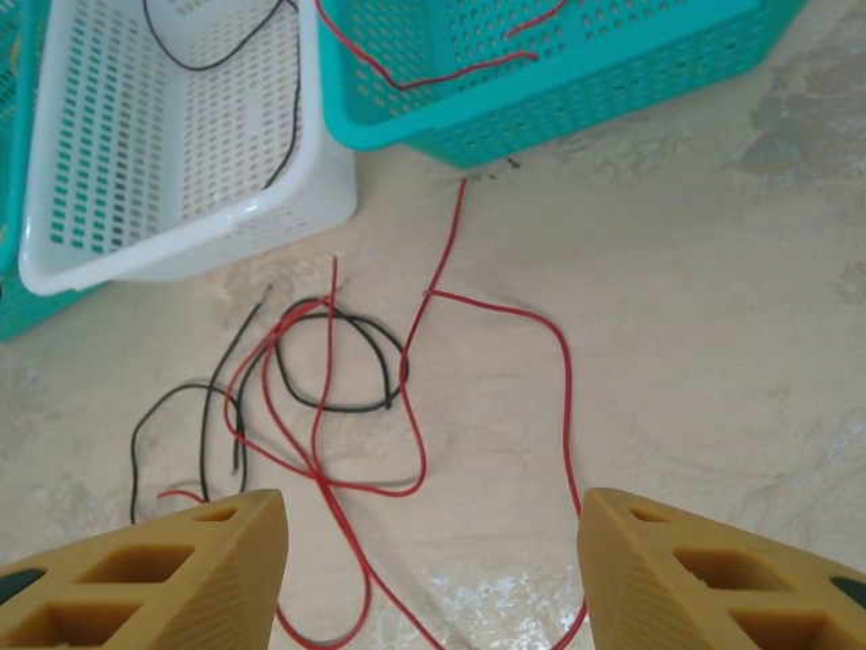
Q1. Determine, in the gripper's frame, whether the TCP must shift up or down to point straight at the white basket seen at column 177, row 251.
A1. Down

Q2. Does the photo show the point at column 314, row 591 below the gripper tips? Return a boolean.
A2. True

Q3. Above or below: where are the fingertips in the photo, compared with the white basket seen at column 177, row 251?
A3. Below

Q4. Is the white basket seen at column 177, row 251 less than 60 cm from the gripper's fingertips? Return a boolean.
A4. True

